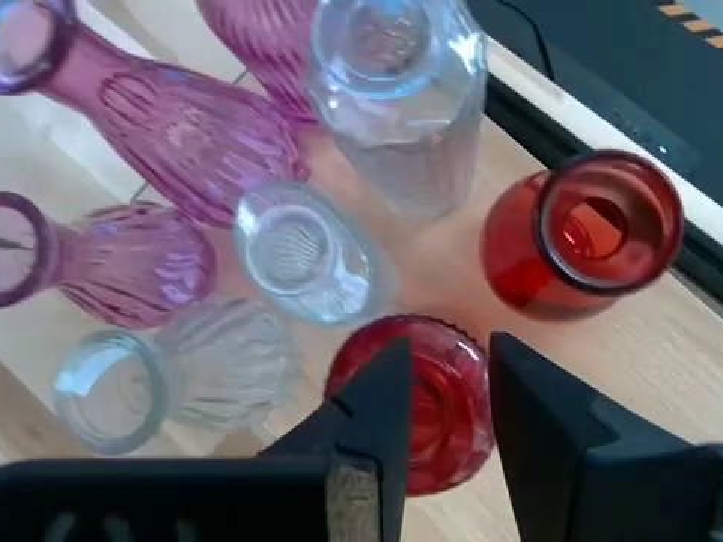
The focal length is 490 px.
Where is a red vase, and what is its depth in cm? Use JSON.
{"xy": [583, 223], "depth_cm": 15.2}
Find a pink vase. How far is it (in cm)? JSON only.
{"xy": [128, 261], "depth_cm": 19.9}
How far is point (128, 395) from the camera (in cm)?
14.7
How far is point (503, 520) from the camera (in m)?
0.24
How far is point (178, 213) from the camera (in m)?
0.22
